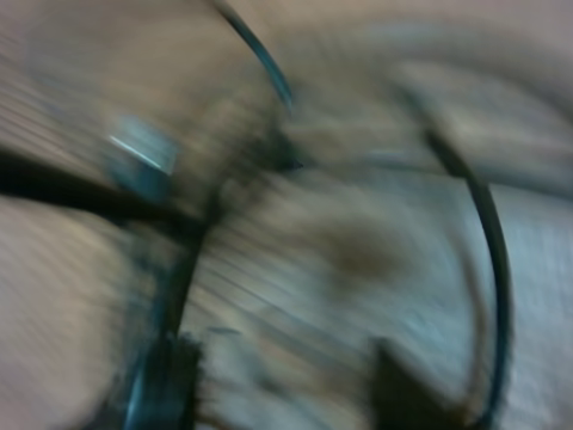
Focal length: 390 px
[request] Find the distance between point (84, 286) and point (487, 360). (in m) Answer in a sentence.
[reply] They're about 0.147 metres apart.
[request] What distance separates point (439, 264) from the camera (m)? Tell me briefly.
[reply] About 0.129 metres.
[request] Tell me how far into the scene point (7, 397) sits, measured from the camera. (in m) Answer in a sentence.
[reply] It's roughly 0.150 metres from the lens.
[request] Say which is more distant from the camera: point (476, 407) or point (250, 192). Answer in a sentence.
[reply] That's point (250, 192).
